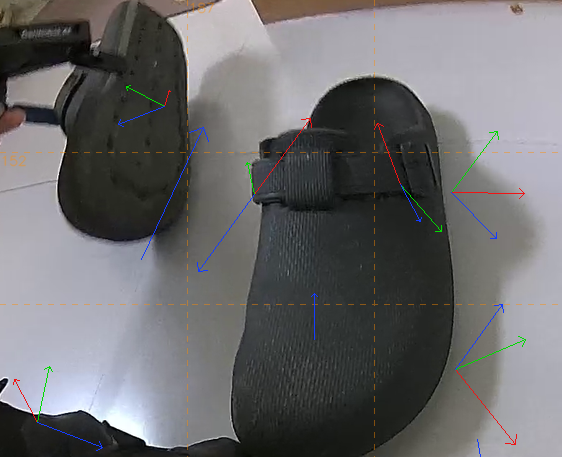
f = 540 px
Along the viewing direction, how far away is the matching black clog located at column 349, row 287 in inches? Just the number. 10.3
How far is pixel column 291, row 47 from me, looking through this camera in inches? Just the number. 21.9
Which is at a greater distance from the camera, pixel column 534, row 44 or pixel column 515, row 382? pixel column 534, row 44
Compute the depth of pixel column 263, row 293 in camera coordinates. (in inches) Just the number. 11.1
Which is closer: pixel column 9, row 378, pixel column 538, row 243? pixel column 538, row 243
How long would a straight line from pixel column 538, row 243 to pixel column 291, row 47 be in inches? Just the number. 13.7
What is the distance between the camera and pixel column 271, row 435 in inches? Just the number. 9.6
